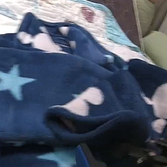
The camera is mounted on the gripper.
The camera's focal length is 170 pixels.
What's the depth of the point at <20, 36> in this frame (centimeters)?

24.2

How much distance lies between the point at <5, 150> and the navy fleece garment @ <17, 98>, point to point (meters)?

0.064

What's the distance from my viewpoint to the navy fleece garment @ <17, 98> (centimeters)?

16.9

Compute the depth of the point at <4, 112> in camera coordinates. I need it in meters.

0.146

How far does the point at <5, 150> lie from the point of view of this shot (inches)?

4.8

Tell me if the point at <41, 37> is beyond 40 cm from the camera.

no

